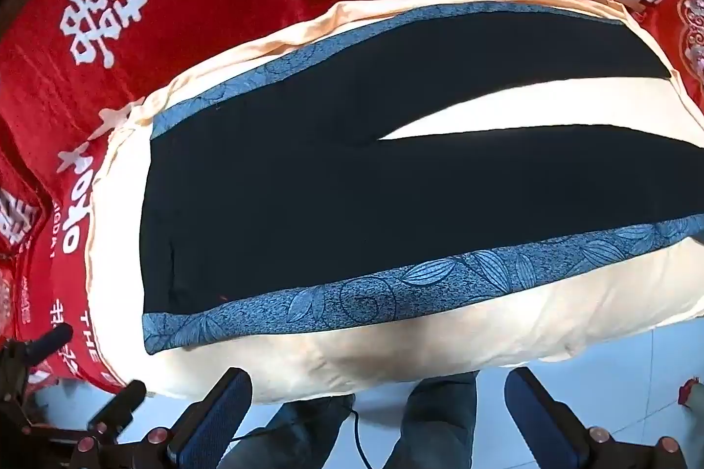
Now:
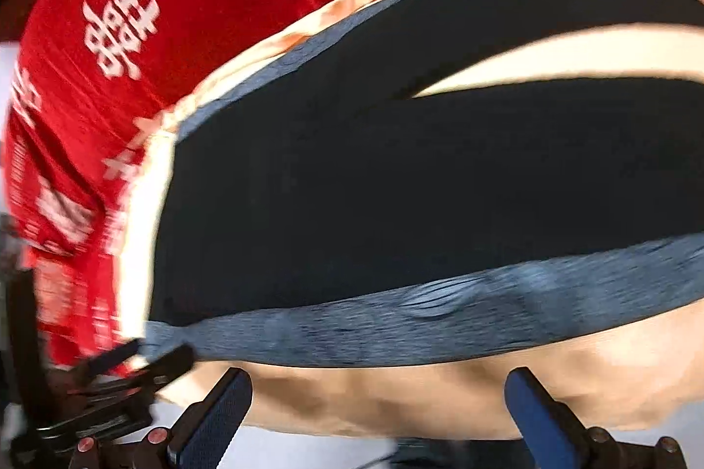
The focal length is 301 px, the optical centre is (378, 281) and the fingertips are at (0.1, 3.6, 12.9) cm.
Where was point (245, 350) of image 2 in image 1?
[270, 324]
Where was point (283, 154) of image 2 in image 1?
[282, 159]
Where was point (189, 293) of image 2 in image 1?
[197, 284]
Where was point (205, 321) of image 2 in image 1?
[224, 305]
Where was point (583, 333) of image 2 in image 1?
[517, 291]
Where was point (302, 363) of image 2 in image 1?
[326, 327]
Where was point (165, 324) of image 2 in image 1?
[169, 314]
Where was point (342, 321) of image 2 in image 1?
[361, 292]
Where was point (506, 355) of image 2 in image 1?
[470, 306]
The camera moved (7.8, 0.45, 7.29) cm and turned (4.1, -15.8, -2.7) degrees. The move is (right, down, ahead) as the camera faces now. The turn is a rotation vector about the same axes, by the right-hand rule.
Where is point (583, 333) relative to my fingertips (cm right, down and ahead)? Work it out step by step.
Same point in image 1: (517, 291)
Lens distortion: too large to triangulate
Estimated depth ≈ 12.6 cm
Right of the camera ≈ 10.5 cm
Down from the camera ≈ 2.7 cm
From the fingertips = (right, down, depth) - fingertips = (10.5, 2.7, 12.6) - (0.1, 3.6, 12.9) = (10.4, -0.9, -0.3) cm
Between the fingers? no
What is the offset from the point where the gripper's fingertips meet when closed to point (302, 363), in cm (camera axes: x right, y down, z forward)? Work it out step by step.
Same point in image 1: (326, 327)
Lens distortion: small
With the camera's turn undone = (326, 327) rotated by (-4.1, 15.8, 2.7) degrees = (407, 348)
Parallax in x = 407 - 302 = 105 px
Pixels from centre = 407 - 378 = 29 px
Depth = (focal length × move right - pixels from centre × move ahead) / parallax = (301 × 7.8 - 29 × 7.29) / 105 = (2347.8 - 211.41) / 105 = 2136.39 / 105 = 20.3 cm
Right of the camera ≈ -5.4 cm
Down from the camera ≈ 5.9 cm
From the fingertips = (right, down, depth) - fingertips = (-5.4, 5.9, 20.3) - (0.1, 3.6, 12.9) = (-5.5, 2.3, 7.4) cm
Between the fingers? no
